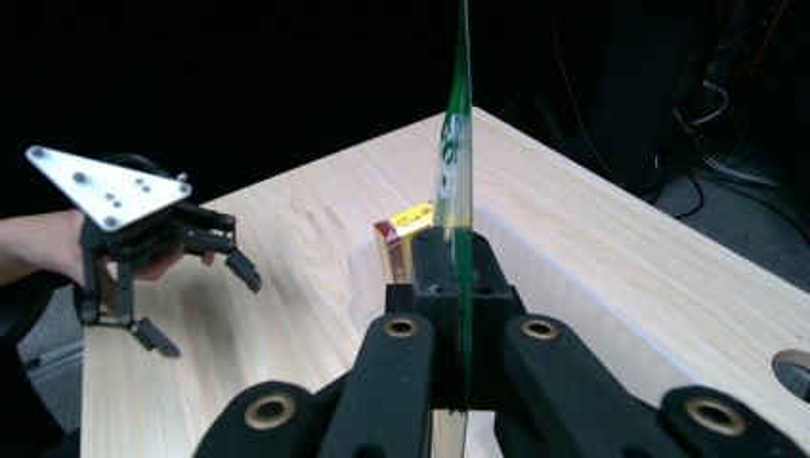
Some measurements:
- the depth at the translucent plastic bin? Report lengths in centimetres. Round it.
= 33
